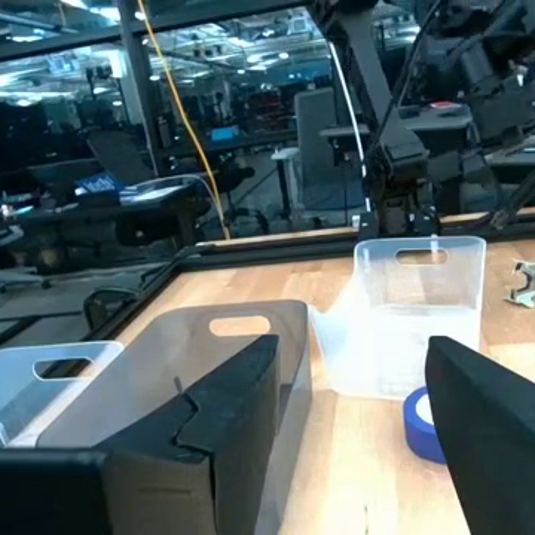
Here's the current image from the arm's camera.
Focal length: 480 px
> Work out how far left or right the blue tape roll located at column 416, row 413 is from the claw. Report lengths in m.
right 0.072 m
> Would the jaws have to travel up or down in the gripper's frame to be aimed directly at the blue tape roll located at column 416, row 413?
down
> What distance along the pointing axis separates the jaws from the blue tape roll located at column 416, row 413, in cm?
20.8 cm
